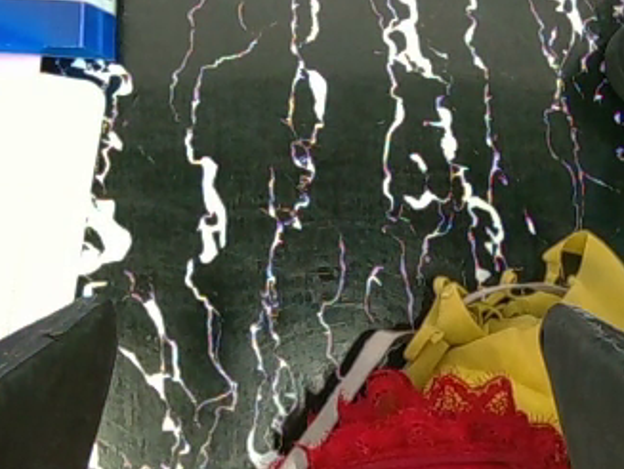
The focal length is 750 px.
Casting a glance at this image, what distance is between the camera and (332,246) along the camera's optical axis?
37.6 centimetres

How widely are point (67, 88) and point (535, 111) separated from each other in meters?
0.245

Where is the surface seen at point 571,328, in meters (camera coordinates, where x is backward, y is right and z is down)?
(-0.134, 0.047, 0.017)

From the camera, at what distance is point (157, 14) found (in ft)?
1.249

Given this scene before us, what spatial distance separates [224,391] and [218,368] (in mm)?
11

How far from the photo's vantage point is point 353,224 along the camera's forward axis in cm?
37.9

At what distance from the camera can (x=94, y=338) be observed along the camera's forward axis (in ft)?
0.450

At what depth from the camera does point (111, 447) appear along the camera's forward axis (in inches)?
13.53

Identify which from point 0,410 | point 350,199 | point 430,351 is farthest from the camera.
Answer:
point 350,199

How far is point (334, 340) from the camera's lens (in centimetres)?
36.8

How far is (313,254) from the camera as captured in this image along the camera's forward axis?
0.373 m

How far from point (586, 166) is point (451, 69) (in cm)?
9.3

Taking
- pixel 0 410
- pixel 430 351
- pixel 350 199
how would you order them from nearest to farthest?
pixel 0 410 < pixel 430 351 < pixel 350 199

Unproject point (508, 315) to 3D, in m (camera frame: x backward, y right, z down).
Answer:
(-0.359, 0.096, 0.039)

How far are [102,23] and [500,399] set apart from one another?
242mm

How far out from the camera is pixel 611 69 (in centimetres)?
40.7

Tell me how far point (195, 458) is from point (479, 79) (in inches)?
9.67

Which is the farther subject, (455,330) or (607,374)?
(455,330)

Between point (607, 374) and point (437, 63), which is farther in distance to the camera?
point (437, 63)

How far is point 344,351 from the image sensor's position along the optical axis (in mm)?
368

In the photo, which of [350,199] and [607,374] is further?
[350,199]

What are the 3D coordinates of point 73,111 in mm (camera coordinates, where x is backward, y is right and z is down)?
(-356, -113, -58)
